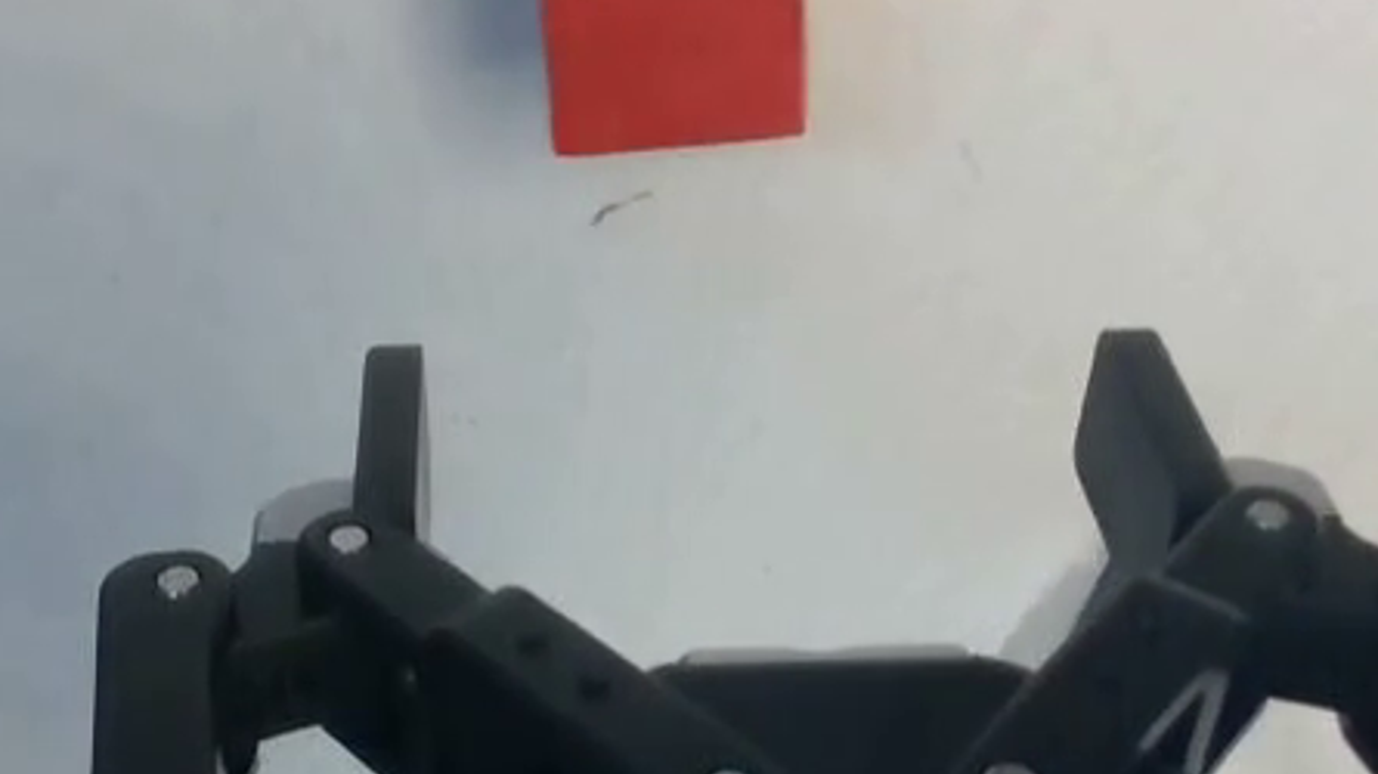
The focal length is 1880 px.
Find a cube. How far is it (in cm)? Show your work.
Pixel: (670, 7)
Edge pixels: (544, 12), (804, 5)
Span in the image = sqrt((804 - 544)^2 + (12 - 5)^2) = 260 px
Physical span ≈ 4.8 cm
Depth = focal length * physical span / span in the image = 1880 * 4.8 / 260 = 34.7 cm
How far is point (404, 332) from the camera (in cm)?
45.4
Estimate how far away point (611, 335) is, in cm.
45.2
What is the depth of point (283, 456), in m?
0.479
